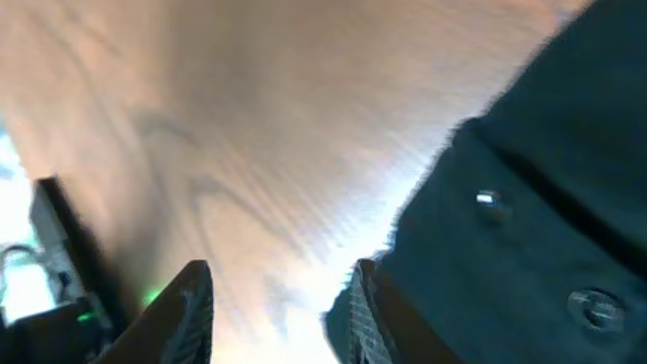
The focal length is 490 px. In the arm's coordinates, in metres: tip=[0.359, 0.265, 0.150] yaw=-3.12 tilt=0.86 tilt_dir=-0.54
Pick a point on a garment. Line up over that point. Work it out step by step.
Garment: pixel (578, 262)
Where the gripper would land: (504, 213)
Error right in the picture ≈ 0.024 m
Error up in the picture ≈ -0.013 m
Picture right, in the arm's axes = (cos(yaw), sin(yaw)) = (cos(-3.12), sin(-3.12)) = (-1.000, -0.022)
Picture up, in the arm's axes = (-sin(yaw), cos(yaw)) = (0.022, -1.000)
Move = error right × picture right + error up × picture up = 0.024 × (-1.000, -0.022) + (-0.013) × (0.022, -1.000) = (-0.024, 0.012) m
Target = tip + move = (0.359, 0.265) + (-0.024, 0.012) = (0.335, 0.277) m
Length of the move = √((-0.024)² + 0.012²) = 0.027 m
Already lined up (within 0.02 m)? 0.027 ≥ 0.02, so no
